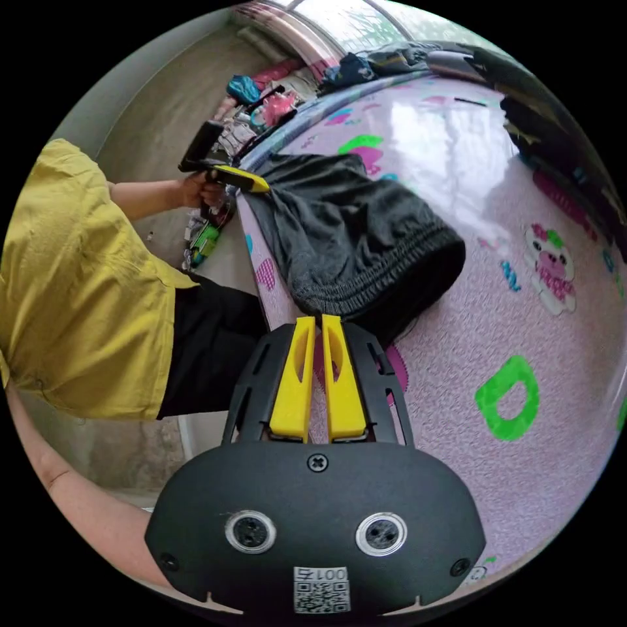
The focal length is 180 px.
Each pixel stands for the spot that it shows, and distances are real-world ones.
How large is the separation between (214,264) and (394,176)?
2899 mm

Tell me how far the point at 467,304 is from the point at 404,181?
0.306 meters

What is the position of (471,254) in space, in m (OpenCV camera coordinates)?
(0.245, -0.104, 0.217)

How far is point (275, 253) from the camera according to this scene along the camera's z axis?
457 mm

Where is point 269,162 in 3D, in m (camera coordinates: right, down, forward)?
(-0.265, -0.894, 0.804)

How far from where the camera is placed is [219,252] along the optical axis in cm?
257.8

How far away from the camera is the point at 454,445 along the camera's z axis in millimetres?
169

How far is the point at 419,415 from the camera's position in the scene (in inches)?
8.26

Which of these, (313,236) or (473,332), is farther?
(313,236)

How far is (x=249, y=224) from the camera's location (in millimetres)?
640

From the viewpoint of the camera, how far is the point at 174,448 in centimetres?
150.2

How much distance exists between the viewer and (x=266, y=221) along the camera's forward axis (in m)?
0.537

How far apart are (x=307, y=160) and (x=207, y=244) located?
298.4 centimetres

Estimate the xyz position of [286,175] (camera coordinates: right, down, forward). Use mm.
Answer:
(-116, -567, 587)

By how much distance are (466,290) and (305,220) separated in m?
0.372

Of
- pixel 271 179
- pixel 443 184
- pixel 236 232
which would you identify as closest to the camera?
pixel 443 184

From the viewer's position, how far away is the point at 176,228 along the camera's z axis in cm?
260.3

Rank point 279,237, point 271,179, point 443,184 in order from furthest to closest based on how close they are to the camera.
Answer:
point 271,179
point 279,237
point 443,184

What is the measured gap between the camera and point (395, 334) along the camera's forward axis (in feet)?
0.835

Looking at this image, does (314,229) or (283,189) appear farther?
(283,189)

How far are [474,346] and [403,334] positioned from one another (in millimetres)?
107

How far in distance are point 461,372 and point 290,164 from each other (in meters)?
0.871
